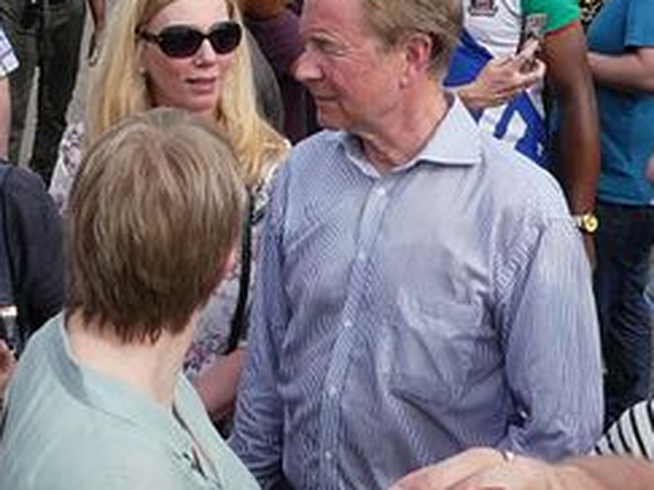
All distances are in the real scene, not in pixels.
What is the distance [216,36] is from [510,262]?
1.17 metres

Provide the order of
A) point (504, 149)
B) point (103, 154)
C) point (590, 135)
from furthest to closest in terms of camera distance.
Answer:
point (590, 135) → point (504, 149) → point (103, 154)

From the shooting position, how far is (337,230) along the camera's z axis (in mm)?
2884

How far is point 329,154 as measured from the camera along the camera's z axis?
302 cm

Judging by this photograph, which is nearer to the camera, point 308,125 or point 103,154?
point 103,154

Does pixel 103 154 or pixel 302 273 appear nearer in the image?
pixel 103 154

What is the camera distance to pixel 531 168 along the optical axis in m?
2.81

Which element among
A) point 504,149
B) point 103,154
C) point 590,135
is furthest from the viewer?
point 590,135

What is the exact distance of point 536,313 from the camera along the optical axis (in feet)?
8.95

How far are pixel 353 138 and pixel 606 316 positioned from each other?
2.58 metres

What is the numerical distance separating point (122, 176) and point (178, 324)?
0.23 meters

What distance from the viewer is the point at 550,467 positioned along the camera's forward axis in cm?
175

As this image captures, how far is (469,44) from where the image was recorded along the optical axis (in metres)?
4.95

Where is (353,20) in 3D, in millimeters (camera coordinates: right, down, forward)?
(50, -434, 2877)

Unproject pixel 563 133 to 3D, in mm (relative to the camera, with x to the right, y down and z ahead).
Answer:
(740, -357, 4824)

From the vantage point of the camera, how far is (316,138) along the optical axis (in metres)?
3.10

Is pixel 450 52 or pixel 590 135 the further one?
pixel 590 135

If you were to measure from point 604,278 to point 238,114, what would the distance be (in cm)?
208

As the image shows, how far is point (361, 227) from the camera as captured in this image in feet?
9.31

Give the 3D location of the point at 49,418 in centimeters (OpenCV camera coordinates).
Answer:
(-38, 24, 200)

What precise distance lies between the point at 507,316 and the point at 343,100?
0.51 metres

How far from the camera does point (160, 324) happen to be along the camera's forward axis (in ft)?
7.06

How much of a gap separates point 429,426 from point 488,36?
2.41 metres
